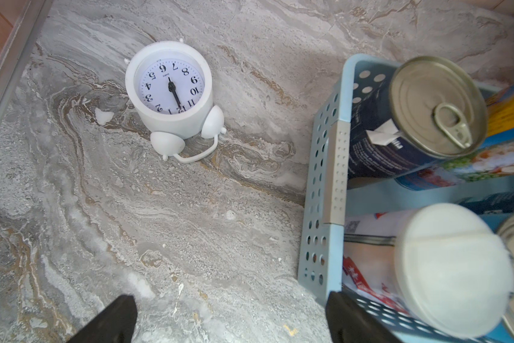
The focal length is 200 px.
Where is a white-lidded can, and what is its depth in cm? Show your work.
Pixel: (428, 260)
Edges: (405, 310), (453, 203)
Size in the image = sqrt((453 - 405)^2 + (310 - 203)^2) = 117 px
Physical size ≈ 6.3 cm
Depth = focal length * physical size / size in the image = 200 * 6.3 / 117 = 10.8 cm
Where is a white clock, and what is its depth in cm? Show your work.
Pixel: (168, 76)
Edges: (141, 118), (211, 84)
Size in the image = sqrt((211 - 141)^2 + (118 - 84)^2) = 78 px
Physical size ≈ 7.7 cm
Depth = focal length * physical size / size in the image = 200 * 7.7 / 78 = 19.7 cm
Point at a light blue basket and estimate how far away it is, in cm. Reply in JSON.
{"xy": [384, 196], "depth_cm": 24.2}
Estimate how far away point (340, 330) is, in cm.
8.9
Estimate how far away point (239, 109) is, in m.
0.249
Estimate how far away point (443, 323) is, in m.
0.104
